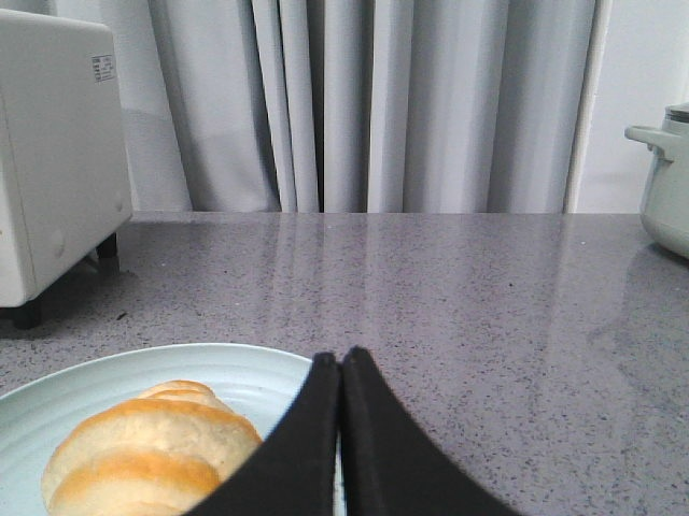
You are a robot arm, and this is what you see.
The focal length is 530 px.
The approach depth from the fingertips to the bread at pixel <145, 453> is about 45 mm.
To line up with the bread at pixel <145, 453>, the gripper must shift left.
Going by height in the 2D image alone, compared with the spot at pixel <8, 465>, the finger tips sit higher.
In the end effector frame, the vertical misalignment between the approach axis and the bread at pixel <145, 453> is 58 mm down.
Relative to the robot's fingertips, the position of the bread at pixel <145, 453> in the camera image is lower.
